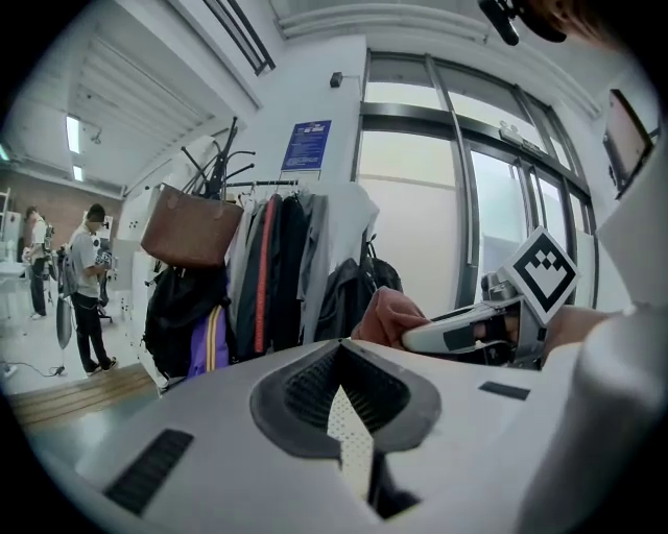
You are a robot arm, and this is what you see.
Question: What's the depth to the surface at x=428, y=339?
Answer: 12.8 cm

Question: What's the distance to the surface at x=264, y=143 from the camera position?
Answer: 102.6 cm

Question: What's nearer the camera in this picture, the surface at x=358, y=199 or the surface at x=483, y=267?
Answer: the surface at x=358, y=199

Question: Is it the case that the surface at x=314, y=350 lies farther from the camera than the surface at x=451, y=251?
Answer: no

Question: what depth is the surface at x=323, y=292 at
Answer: 59.0 cm

